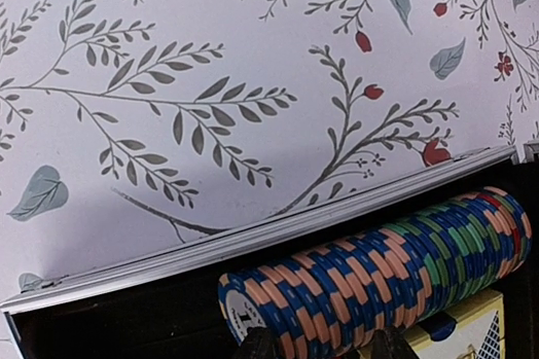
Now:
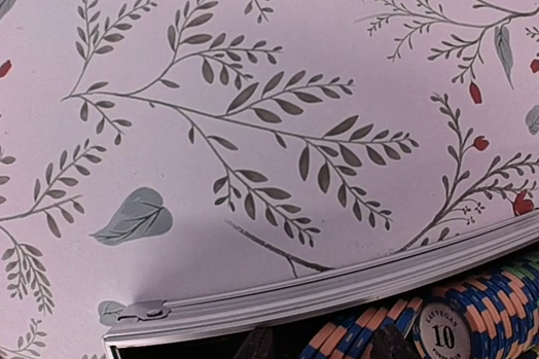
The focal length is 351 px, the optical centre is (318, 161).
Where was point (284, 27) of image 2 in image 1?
[157, 5]
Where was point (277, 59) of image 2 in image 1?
[150, 35]
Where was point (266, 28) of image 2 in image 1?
[141, 9]
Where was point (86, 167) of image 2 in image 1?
[1, 154]
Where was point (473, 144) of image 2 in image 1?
[363, 93]
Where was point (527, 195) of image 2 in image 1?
[439, 144]
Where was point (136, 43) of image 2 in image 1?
[35, 41]
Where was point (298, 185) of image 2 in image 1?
[174, 149]
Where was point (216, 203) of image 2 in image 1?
[102, 173]
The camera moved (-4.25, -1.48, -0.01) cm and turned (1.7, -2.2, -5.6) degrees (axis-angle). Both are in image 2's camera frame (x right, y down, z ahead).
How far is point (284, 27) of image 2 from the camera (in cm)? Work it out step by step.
In image 1: (157, 5)
Lens distortion: too large to triangulate
Estimated depth ~ 13.1 cm
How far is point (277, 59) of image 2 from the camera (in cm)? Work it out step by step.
In image 1: (150, 35)
Lens distortion: too large to triangulate
Estimated depth ~ 12.9 cm
